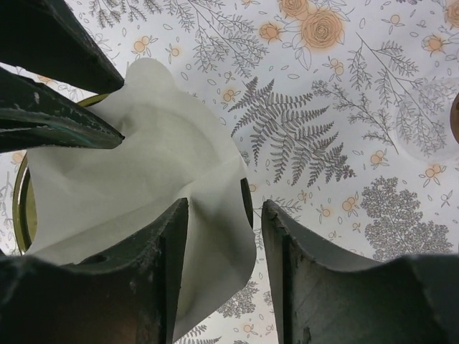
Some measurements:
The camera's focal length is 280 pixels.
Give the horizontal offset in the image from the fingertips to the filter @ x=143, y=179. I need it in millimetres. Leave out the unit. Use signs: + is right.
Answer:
-42
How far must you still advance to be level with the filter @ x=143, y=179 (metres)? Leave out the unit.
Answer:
0.010
